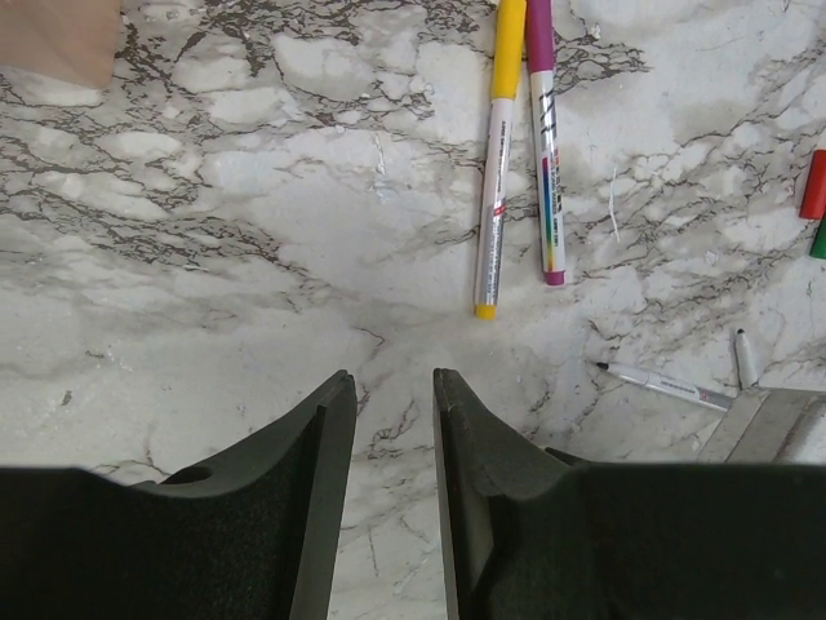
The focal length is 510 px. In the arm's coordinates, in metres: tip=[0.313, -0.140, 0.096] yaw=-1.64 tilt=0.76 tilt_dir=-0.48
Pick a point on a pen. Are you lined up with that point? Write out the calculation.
Pen: pixel (492, 222)
Going straight down, the gripper lands at: (333, 326)
Offset right in the image ~ 0.072 m
Offset up in the image ~ 0.044 m
Image right, in the arm's axes = (cos(yaw), sin(yaw)) = (cos(-1.64), sin(-1.64)) = (-0.069, -0.998)
Image up, in the arm's axes = (-sin(yaw), cos(yaw)) = (0.998, -0.069)
Move = offset right * image right + offset up * image up = 0.072 * (-0.069, -0.998) + 0.044 * (0.998, -0.069) = (0.039, -0.075) m
Target = tip + move = (0.313, -0.140) + (0.039, -0.075) = (0.352, -0.215) m
Length of the move = sqrt(0.039**2 + (-0.075)**2) = 0.085 m
Lined up (within 0.02 m)? 0.085 >= 0.02, so no
